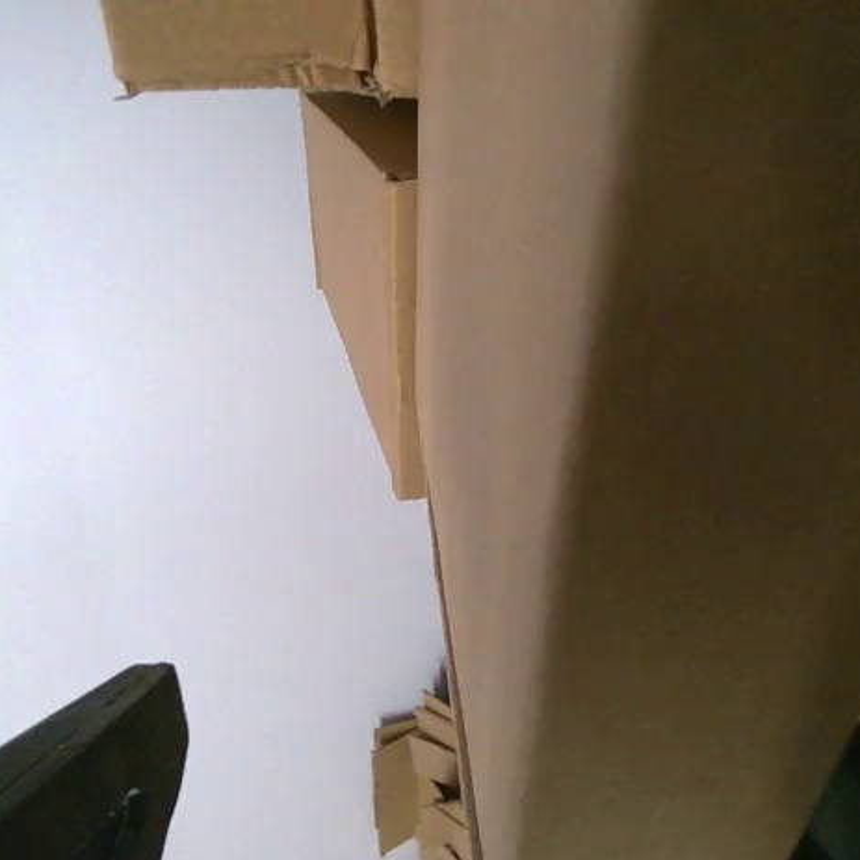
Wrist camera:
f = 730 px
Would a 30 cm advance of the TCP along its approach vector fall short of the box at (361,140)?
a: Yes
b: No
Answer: b
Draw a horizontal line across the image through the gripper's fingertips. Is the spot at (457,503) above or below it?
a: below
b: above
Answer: b
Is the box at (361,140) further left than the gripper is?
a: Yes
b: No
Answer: a
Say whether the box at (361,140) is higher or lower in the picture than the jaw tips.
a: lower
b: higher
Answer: b
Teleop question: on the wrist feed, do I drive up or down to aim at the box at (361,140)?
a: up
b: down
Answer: a
